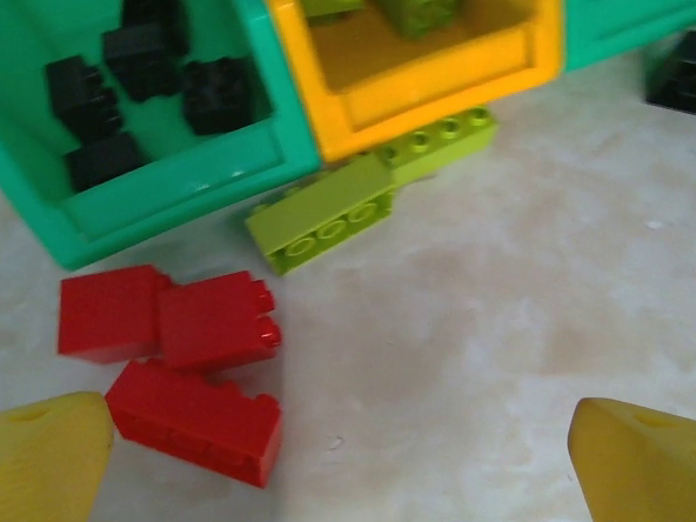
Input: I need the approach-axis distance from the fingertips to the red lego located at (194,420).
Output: Approximately 53 millimeters.
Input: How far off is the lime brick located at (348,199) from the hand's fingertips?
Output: Roughly 116 millimeters.
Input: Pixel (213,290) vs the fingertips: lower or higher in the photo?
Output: Pixel (213,290) is higher in the photo.
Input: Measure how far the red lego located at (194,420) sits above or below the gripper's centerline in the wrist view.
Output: Around 56 millimeters down, I think.
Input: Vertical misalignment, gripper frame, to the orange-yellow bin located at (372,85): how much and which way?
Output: Estimate: 49 millimeters up.
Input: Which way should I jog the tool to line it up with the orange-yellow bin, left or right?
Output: That's right.
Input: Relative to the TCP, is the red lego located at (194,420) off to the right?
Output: No
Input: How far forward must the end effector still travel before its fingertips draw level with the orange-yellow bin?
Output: 138 millimeters along the approach axis.
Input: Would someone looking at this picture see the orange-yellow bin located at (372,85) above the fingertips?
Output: Yes.
